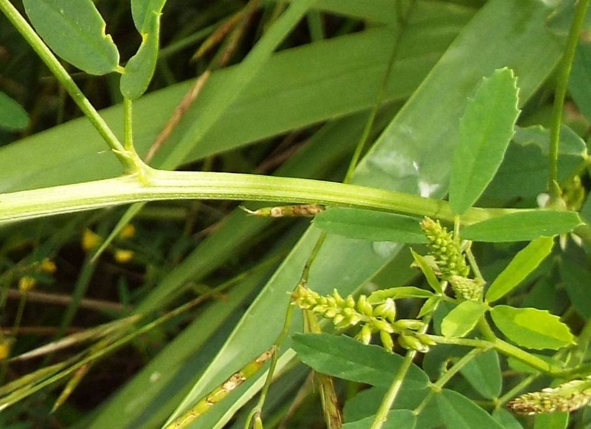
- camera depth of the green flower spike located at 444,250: 14.7 centimetres
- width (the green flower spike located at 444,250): 0.4 centimetres
